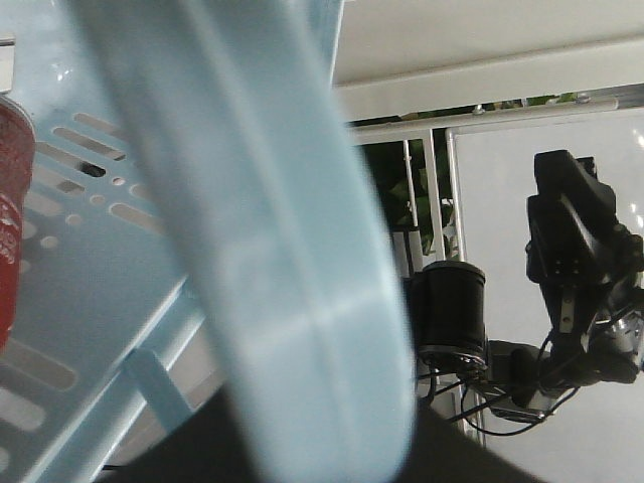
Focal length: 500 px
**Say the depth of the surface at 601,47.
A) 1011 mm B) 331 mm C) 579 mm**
A

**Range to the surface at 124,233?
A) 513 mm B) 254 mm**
B

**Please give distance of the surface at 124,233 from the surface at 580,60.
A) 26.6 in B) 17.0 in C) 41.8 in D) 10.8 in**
C

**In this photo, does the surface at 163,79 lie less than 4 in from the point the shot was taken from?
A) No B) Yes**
B

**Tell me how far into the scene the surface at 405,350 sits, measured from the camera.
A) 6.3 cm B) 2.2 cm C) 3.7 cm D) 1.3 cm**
A

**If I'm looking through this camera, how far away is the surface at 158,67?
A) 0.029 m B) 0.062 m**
B

